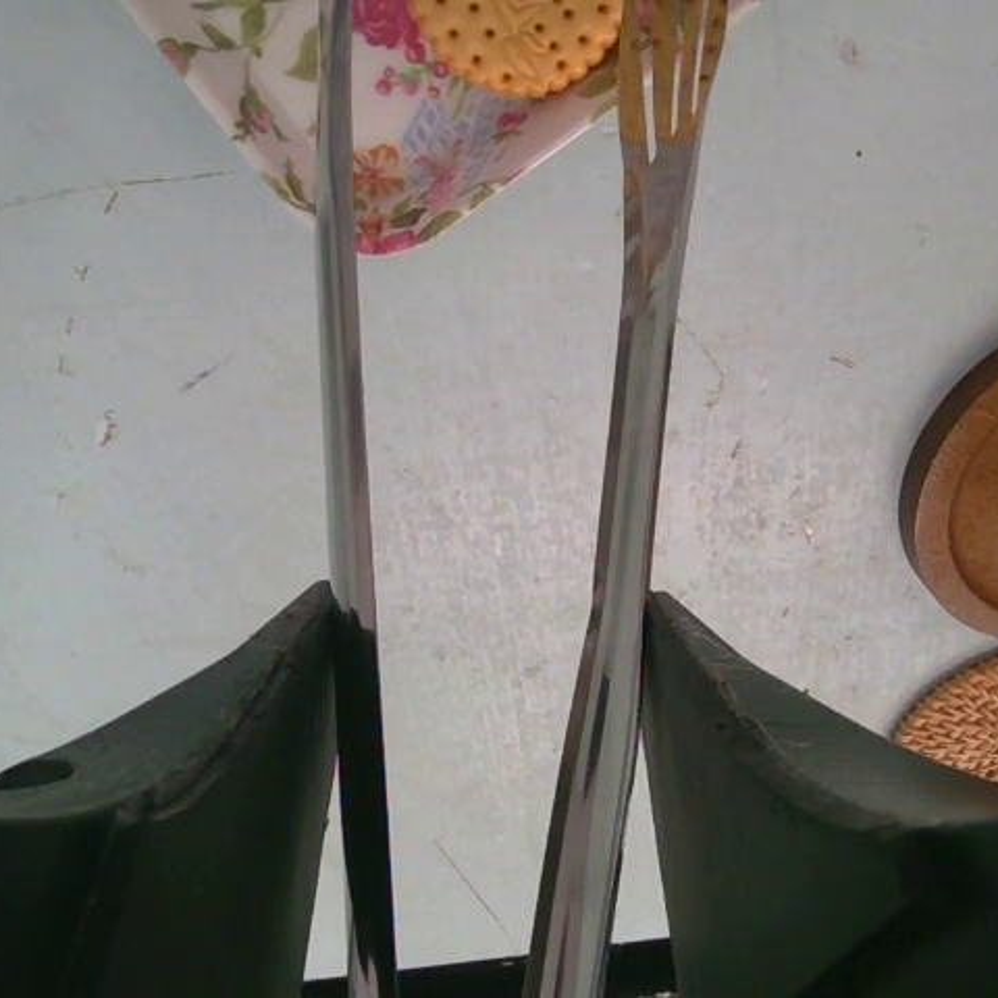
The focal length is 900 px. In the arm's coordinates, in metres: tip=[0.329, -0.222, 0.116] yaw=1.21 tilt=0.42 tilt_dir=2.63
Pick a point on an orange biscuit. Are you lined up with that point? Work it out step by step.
Orange biscuit: at (518, 46)
Where the gripper would land: (473, 389)
Gap right in the picture ≈ 0.011 m
Gap up in the picture ≈ 0.083 m
Picture right, in the arm's axes = (cos(yaw), sin(yaw)) = (cos(1.21), sin(1.21)) = (0.353, 0.936)
Picture up, in the arm's axes = (-sin(yaw), cos(yaw)) = (-0.936, 0.353)
Move = gap right × picture right + gap up × picture up = 0.011 × (0.353, 0.936) + 0.083 × (-0.936, 0.353) = (-0.074, 0.040) m
Target = tip + move = (0.329, -0.222) + (-0.074, 0.040) = (0.255, -0.182) m
Length of the move = √((-0.074)² + 0.040²) = 0.084 m
Lined up (within 0.02 m)? 0.084 ≥ 0.02, so no
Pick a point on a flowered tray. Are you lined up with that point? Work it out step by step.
Flowered tray: at (450, 140)
Where the gripper would land: (473, 389)
Gap right in the picture ≈ -0.005 m
Gap up in the picture ≈ 0.063 m
Picture right, in the arm's axes = (cos(yaw), sin(yaw)) = (cos(1.21), sin(1.21)) = (0.353, 0.936)
Picture up, in the arm's axes = (-sin(yaw), cos(yaw)) = (-0.936, 0.353)
Move = gap right × picture right + gap up × picture up = -0.005 × (0.353, 0.936) + 0.063 × (-0.936, 0.353) = (-0.061, 0.018) m
Target = tip + move = (0.329, -0.222) + (-0.061, 0.018) = (0.268, -0.204) m
Length of the move = √((-0.061)² + 0.018²) = 0.064 m
Lined up (within 0.02 m)? 0.064 ≥ 0.02, so no
